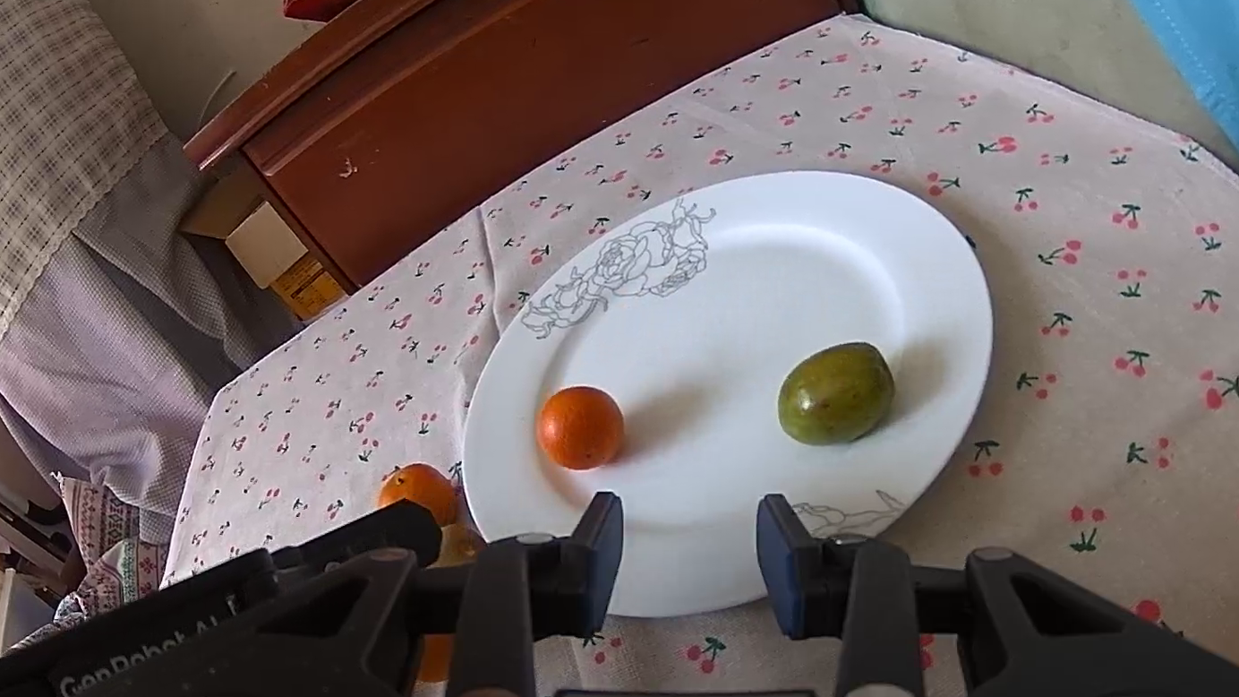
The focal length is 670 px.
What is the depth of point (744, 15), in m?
0.42
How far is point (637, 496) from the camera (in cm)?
21.8
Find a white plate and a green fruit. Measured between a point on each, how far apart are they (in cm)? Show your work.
White plate: pixel (689, 314), depth ≈ 27.0 cm
Green fruit: pixel (838, 394), depth ≈ 18.8 cm
Offset across the image ≈ 5.0 cm
Depth offset = 27.0 - 18.8 = 8.2 cm
Total distance = √(offset across the image² + depth offset²) = √(5.0² + 8.2²) = 9.6 cm
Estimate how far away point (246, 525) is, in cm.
31.7
